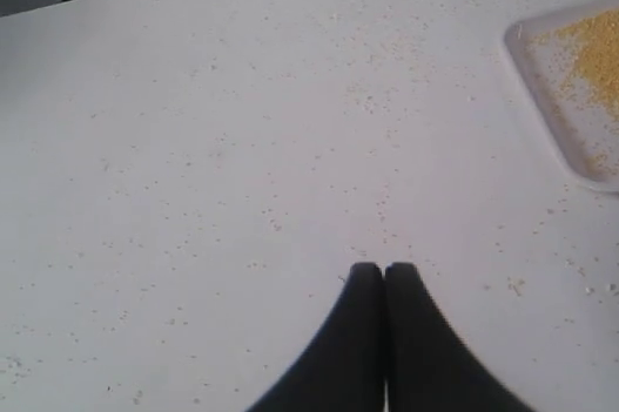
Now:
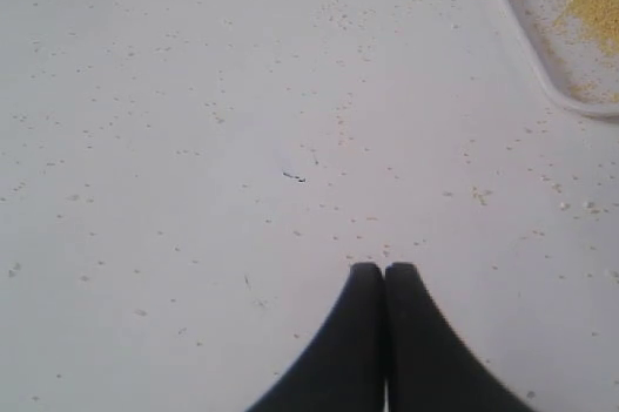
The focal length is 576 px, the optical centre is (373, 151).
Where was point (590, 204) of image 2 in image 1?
[612, 287]
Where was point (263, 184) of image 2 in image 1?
[326, 293]
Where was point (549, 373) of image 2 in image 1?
out of view
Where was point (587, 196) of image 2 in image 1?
[609, 278]
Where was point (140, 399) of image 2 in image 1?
out of view
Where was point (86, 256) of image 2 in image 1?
[194, 380]
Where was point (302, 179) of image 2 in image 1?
hidden
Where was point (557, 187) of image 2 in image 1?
[581, 271]
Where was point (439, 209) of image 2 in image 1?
[481, 304]
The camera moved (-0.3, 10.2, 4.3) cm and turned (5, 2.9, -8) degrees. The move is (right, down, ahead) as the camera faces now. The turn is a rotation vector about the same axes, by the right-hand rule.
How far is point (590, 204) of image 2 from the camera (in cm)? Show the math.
In image 1: (612, 287)
Lens distortion: small
Corrected for the turn = (612, 287) rotated by (-5, -2.9, 8) degrees = (560, 369)
Parallax in y = 369 - 204 = 165 px
Pixels from centre = 369 - 151 = 218 px
Depth = (focal length * move down - pixels from centre * move ahead) / parallax = (576 * 10.2 - 218 * 4.3) / 165 = (5875.2 - 937.4) / 165 = 4937.8 / 165 = 29.9 cm
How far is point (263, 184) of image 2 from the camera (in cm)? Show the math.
In image 1: (326, 293)
Lens distortion: small
Corrected for the turn = (326, 293) rotated by (-5, -2.9, 8) degrees = (271, 338)
Parallax in y = 338 - 184 = 154 px
Pixels from centre = 338 - 151 = 187 px
Depth = (focal length * move down - pixels from centre * move ahead) / parallax = (576 * 10.2 - 187 * 4.3) / 154 = (5875.2 - 804.1) / 154 = 5071.1 / 154 = 32.9 cm
